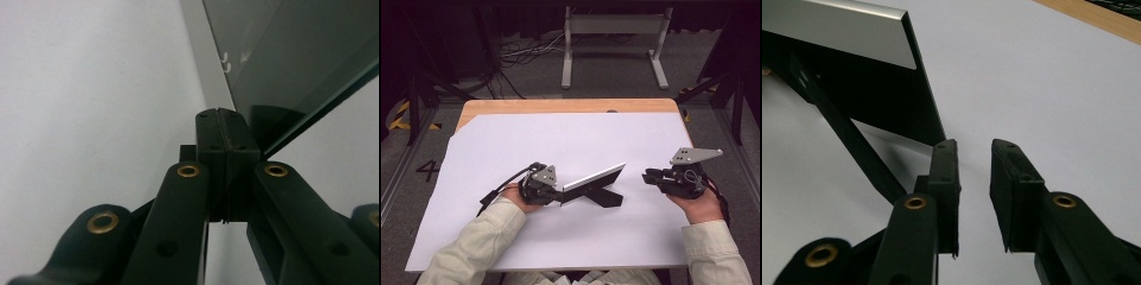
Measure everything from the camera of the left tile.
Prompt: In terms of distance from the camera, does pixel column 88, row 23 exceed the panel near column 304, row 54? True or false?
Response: true

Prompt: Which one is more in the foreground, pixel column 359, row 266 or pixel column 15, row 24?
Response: pixel column 359, row 266

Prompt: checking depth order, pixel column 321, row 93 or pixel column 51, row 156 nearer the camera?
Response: pixel column 321, row 93

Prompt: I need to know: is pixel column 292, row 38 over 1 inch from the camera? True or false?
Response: true

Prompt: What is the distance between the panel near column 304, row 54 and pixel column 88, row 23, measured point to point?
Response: roughly 5.7 inches

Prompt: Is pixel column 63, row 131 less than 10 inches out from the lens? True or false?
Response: true

